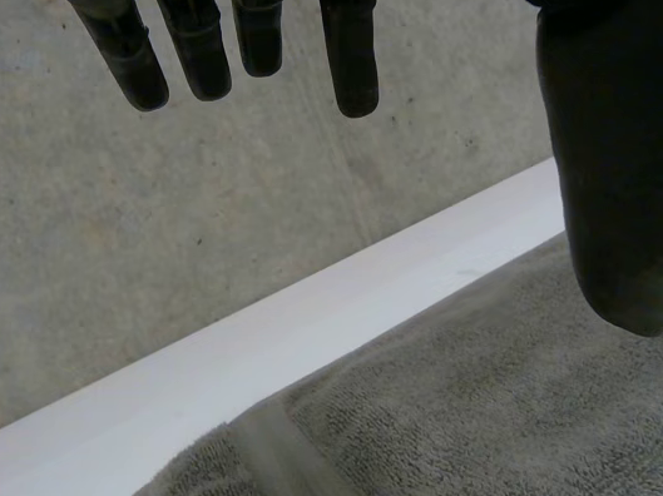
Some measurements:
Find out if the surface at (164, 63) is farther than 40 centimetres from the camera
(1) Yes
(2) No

1

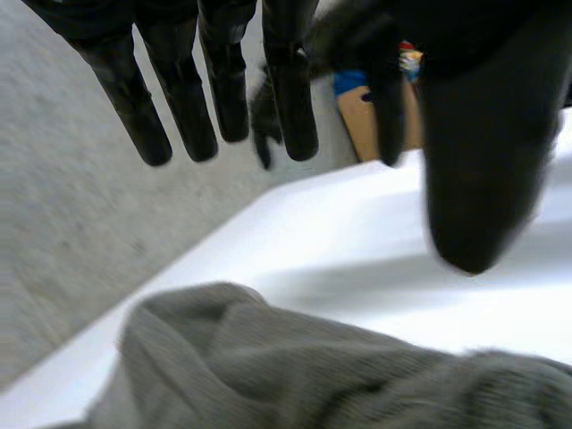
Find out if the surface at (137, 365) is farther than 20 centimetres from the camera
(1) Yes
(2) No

1

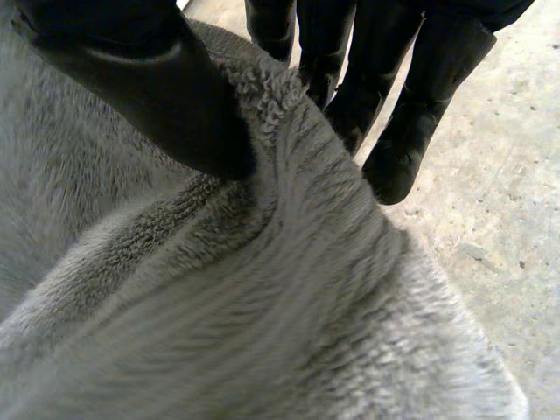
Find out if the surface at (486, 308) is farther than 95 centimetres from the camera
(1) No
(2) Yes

1

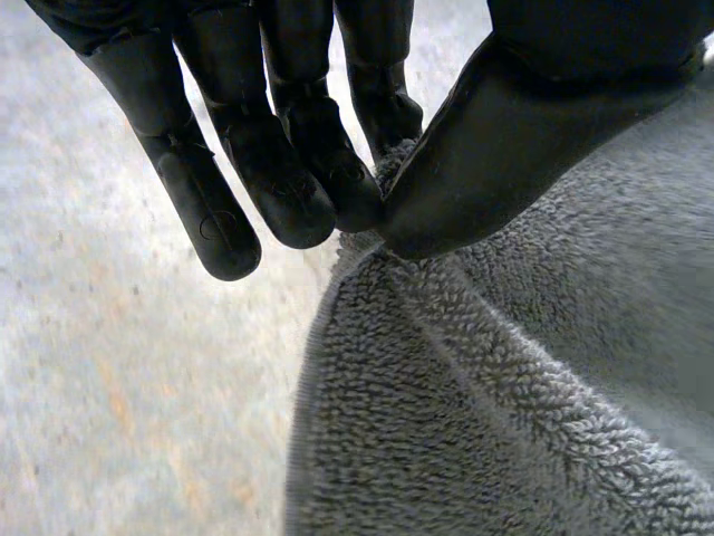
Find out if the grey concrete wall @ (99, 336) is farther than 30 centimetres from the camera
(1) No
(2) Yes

2

